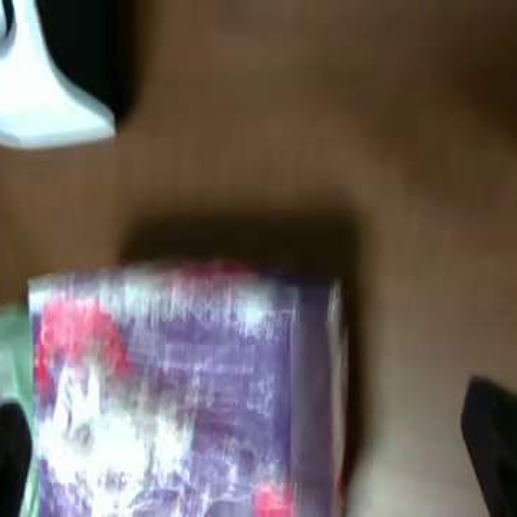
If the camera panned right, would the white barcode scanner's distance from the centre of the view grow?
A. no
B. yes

B

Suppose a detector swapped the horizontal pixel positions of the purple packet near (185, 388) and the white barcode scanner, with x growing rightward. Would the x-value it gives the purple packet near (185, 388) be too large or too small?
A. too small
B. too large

A

